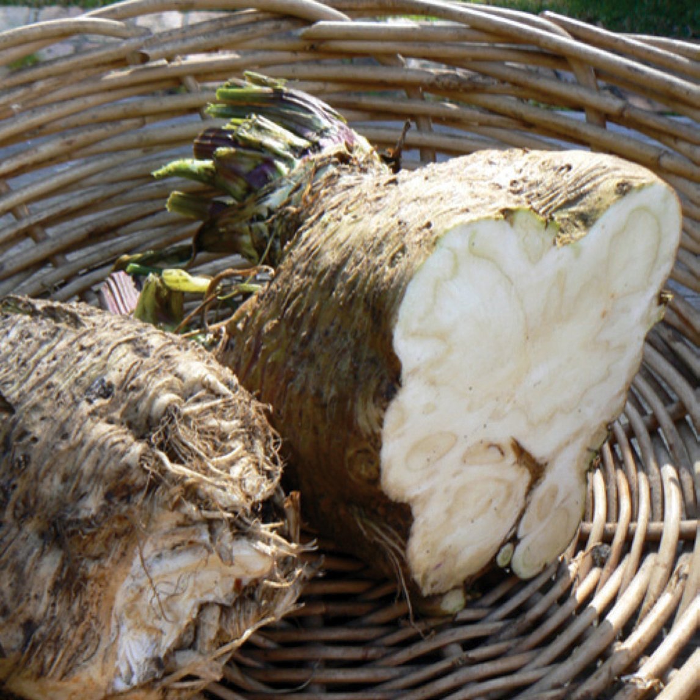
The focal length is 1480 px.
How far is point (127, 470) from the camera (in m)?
0.46
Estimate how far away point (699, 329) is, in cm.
64.6
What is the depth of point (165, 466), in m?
0.46
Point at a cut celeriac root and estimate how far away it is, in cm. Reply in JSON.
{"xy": [432, 328], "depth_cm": 47.5}
